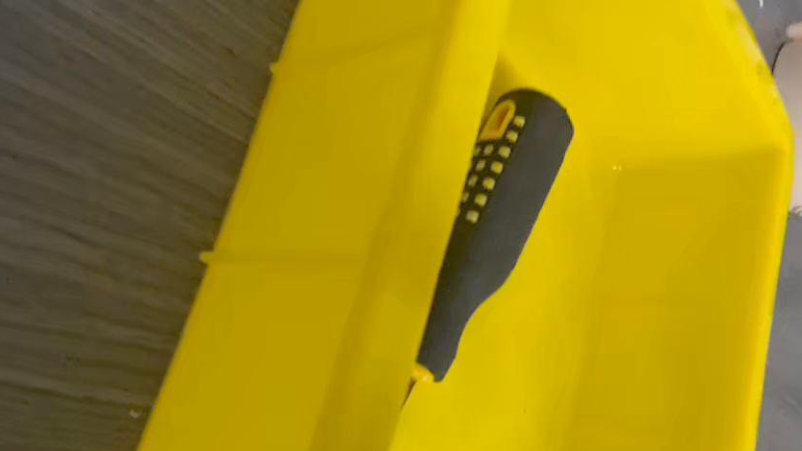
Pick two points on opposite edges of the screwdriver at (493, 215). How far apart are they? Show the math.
Physical span ≈ 8.4 cm
Opposite edges: (430, 376), (542, 93)
Span in pixels = √((542 - 430)² + (376 - 93)²) = 304 px
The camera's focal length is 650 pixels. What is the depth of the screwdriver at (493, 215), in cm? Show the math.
Depth = focal length · physical span / span in pixels = 650 · 8.4 / 304 = 18.0 cm
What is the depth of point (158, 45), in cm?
13.8
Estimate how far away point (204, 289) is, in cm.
14.3
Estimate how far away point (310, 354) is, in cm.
10.9
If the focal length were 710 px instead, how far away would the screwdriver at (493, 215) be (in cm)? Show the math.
Depth = focal length · physical span / span in pixels = 710 · 8.4 / 304 = 19.6 cm
